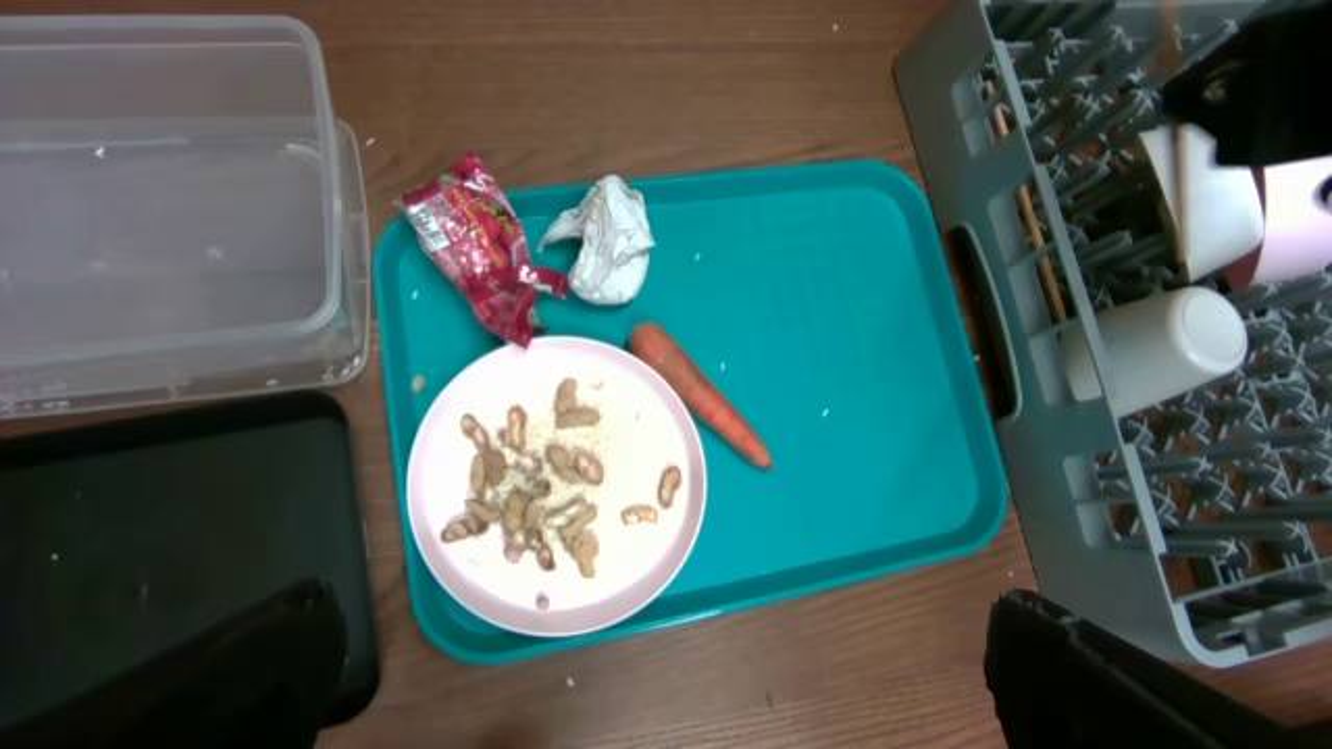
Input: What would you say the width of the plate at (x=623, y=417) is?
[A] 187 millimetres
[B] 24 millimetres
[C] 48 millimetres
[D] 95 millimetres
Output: A
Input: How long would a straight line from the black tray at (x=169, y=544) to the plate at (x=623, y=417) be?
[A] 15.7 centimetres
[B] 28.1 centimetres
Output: B
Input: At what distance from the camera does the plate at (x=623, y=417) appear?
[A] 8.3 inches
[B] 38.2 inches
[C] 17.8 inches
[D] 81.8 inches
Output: C
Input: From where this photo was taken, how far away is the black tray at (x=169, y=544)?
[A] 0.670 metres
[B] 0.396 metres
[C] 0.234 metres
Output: B
